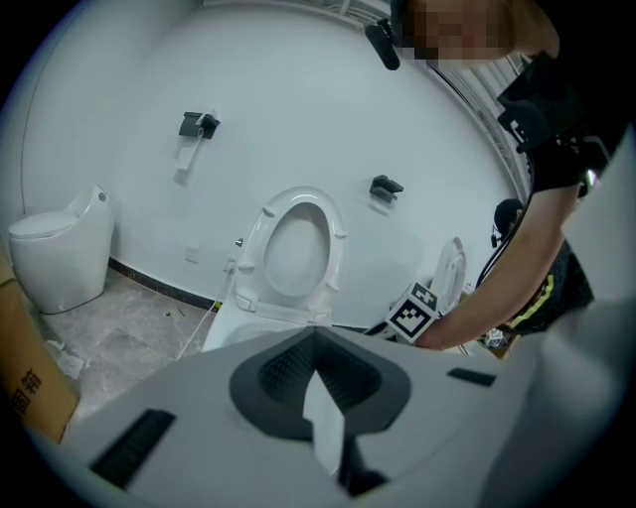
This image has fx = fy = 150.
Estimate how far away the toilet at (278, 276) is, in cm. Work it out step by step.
Real size ≈ 33.9 cm
Opposite edges: (239, 261), (334, 298)
Size in the image = √((334 - 239)² + (298 - 261)²) = 102 px
Depth = focal length · real size / size in the image = 150 · 33.9 / 102 = 49.9 cm
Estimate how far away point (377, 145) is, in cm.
79.6
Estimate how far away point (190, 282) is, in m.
0.756
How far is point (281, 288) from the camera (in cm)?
48.3
